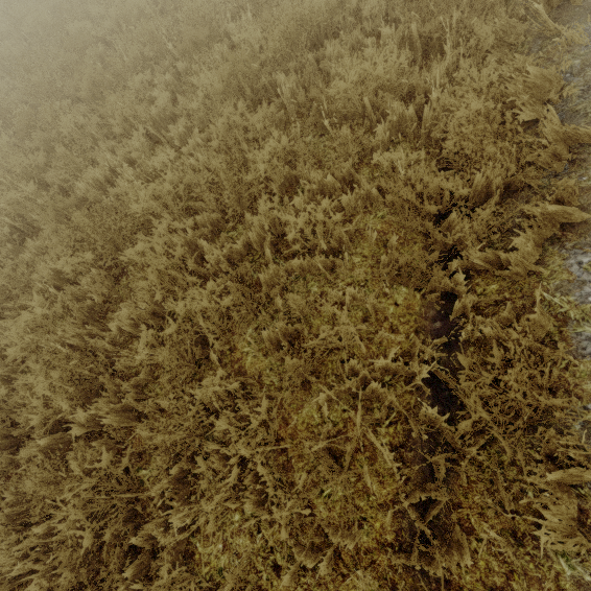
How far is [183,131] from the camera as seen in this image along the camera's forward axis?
4.53m

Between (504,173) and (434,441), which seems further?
(504,173)

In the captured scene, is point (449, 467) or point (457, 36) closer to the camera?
point (449, 467)

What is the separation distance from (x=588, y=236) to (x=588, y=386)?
107 cm

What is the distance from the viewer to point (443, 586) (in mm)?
1997

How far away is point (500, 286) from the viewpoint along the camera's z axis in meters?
2.74

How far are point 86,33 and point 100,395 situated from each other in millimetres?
7046

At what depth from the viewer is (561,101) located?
9.81ft

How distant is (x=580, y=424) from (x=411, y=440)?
1010 mm

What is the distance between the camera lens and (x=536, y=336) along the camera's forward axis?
7.88 feet

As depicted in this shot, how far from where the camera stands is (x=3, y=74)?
269 inches

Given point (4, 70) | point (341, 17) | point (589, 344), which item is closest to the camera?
point (589, 344)

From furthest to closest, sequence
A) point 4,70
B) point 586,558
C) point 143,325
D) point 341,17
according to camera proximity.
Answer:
point 4,70 > point 341,17 > point 143,325 > point 586,558

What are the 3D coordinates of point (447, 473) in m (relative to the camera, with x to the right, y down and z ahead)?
(1.05, 1.24, 2.39)

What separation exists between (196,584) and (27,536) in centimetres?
155

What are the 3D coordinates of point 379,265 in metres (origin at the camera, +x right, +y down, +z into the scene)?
(0.78, -0.28, 3.15)

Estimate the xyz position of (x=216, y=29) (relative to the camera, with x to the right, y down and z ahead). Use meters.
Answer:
(-1.31, -4.38, 5.37)

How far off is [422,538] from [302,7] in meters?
5.51

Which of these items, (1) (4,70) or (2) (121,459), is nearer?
(2) (121,459)

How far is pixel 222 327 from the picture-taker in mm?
3256

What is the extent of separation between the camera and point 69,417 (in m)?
2.96

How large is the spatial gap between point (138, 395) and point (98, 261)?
1783 mm

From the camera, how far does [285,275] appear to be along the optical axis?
3.17 metres
